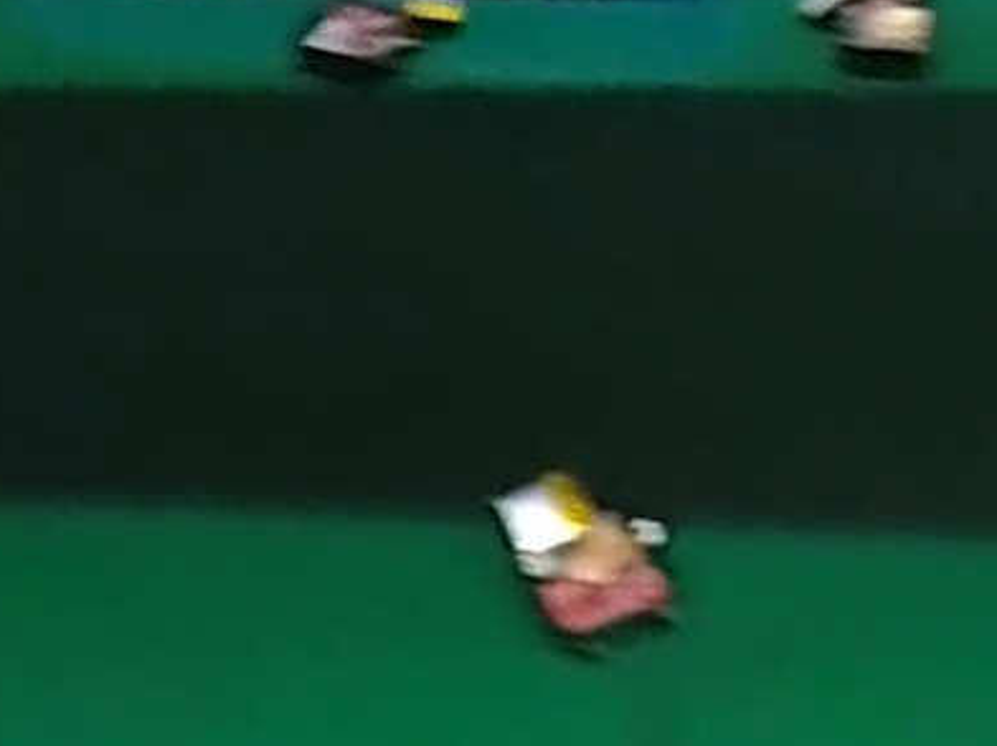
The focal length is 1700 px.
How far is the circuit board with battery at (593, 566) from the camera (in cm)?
46.7
